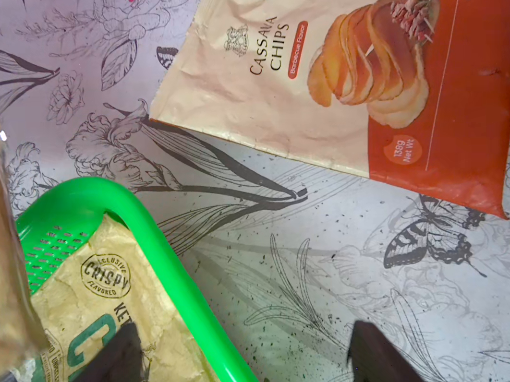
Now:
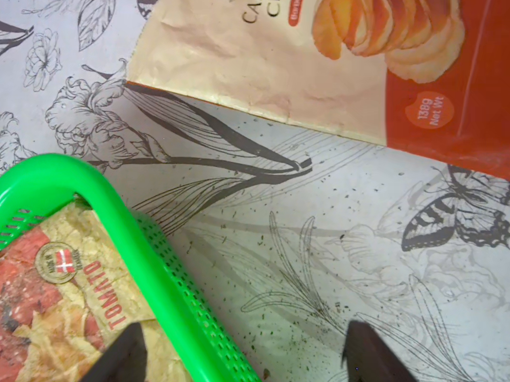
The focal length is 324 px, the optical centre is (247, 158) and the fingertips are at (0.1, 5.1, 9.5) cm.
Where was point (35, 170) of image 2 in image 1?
[74, 190]
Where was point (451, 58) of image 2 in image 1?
[418, 109]
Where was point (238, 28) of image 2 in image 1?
[246, 78]
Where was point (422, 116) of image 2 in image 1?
[397, 154]
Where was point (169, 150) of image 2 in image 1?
[181, 180]
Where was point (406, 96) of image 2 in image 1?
[384, 138]
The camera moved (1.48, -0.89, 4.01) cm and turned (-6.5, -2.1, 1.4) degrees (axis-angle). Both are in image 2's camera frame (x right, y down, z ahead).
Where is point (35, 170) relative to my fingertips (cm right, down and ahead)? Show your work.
Match in image 1: (74, 190)
Lens distortion: small
With the camera's turn undone = (74, 190) rotated by (6.5, 2.1, -1.4) degrees = (90, 157)
Parallax in x = 90 - 35 = 55 px
Pixels from centre = 90 - 247 = -157 px
Depth = (focal length · move right - pixels from centre · move ahead) / parallax = (324 · 1.48 - (-157) · 4.01) / 55 = (479.52 - (-629.57)) / 55 = 1109.09 / 55 = 20.2 cm
Right of the camera = (x - centre x) · depth / focal length = (35 - 247) · 20.2 / 324 = -13.2 cm
Down from the camera = (y - centre y) · depth / focal length = (170 - 158) · 20.2 / 324 = 0.7 cm
Offset = (right, down, depth) - fingertips = (-13.2, 0.7, 20.2) - (0.1, 5.1, 9.5) = (-13.3, -4.4, 10.7) cm
Between the fingers? no
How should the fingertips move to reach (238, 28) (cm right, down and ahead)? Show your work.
Match in image 1: (246, 78)
Lens distortion: small
With the camera's turn undone = (246, 78) rotated by (6.5, 2.1, -1.4) degrees = (256, 38)
Parallax in x = 256 - 238 = 18 px
Pixels from centre = 256 - 247 = 9 px
Depth = (focal length · move right - pixels from centre · move ahead) / parallax = (324 · 1.48 - 9 · 4.01) / 18 = (479.52 - 36.09) / 18 = 443.43 / 18 = 24.6 cm
Right of the camera ≈ -0.6 cm
Down from the camera ≈ -9.3 cm
Offset = (right, down, depth) - fingertips = (-0.6, -9.3, 24.6) - (0.1, 5.1, 9.5) = (-0.7, -14.4, 15.1) cm
Between the fingers? no
